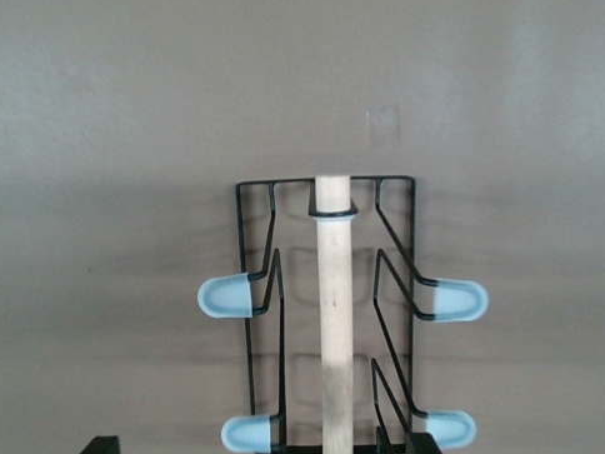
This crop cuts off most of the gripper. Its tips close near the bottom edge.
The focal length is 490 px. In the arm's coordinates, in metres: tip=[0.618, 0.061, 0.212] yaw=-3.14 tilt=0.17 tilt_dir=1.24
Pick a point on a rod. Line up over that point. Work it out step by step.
Rod: at (333, 357)
Spot straight below the gripper: (298, 271)
Offset right in the image ≈ 0.024 m
Offset up in the image ≈ 0.011 m, ignoring height (the point only appears below the landing spot because of the viewpoint)
Image right, in the arm's axes = (cos(yaw), sin(yaw)) = (cos(-3.14), sin(-3.14)) = (-1.000, -0.002)
Image up, in the arm's axes = (-sin(yaw), cos(yaw)) = (0.002, -1.000)
Move = offset right · image right + offset up · image up = 0.024 · (-1.000, -0.002) + 0.011 · (0.002, -1.000) = (-0.024, -0.011) m
Goal = tip + move = (0.618, 0.061) + (-0.024, -0.011) = (0.594, 0.050) m
Distance to move = √((-0.024)² + (-0.011)²) = 0.026 m
Lined up before the move (within 0.02 m)? 0.026 ≥ 0.02, so no
